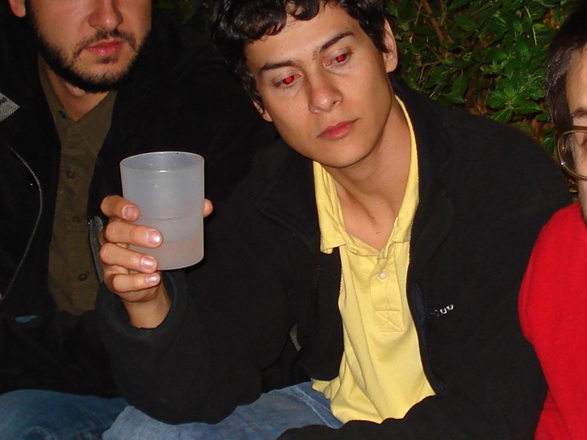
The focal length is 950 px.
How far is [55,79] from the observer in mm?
2524

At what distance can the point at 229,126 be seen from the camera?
2.31 meters

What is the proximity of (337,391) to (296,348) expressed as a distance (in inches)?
5.4

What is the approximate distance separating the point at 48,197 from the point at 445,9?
1.18 m

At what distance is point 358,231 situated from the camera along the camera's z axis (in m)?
2.00

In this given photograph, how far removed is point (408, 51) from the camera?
276cm

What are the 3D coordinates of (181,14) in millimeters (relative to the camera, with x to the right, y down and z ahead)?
(-400, -742, 3413)

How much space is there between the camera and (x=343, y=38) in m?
1.87

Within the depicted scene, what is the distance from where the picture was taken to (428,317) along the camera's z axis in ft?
6.05

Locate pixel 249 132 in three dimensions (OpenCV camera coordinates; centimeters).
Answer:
(-11, -21, 231)

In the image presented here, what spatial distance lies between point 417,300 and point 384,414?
1.06 ft

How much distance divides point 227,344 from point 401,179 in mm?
497

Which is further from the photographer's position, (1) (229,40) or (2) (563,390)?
(1) (229,40)

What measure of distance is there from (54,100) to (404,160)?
107cm

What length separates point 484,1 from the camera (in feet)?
7.52

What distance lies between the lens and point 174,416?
1955mm

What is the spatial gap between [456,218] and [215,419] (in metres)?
0.66

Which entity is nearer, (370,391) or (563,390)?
(563,390)

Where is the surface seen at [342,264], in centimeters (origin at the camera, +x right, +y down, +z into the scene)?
(11, 9, 201)

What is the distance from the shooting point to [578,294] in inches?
63.5
